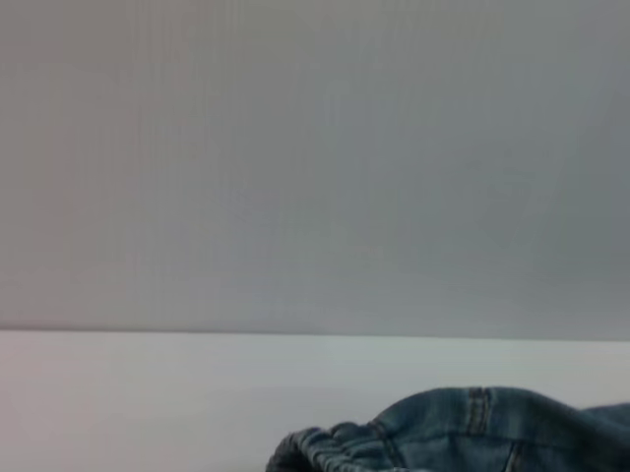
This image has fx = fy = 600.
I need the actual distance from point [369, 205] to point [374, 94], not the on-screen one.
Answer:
Close to 7.7 centimeters.
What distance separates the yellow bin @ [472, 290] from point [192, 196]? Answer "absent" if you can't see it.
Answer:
absent
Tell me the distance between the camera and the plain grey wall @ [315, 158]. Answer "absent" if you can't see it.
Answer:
The depth is 37.6 centimeters.
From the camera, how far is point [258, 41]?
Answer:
The depth is 33.0 centimeters.
